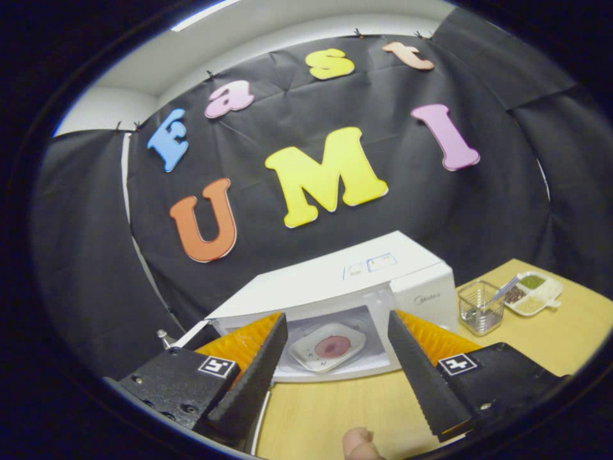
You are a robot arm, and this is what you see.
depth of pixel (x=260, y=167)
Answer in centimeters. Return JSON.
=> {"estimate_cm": 64.3}
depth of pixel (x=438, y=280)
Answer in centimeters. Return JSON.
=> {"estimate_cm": 20.0}
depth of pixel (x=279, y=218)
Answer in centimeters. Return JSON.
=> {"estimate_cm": 63.8}
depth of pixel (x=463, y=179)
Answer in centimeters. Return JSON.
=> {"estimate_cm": 49.8}
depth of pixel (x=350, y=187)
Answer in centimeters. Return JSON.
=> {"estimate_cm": 59.0}
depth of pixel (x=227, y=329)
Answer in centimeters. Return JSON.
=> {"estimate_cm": 31.0}
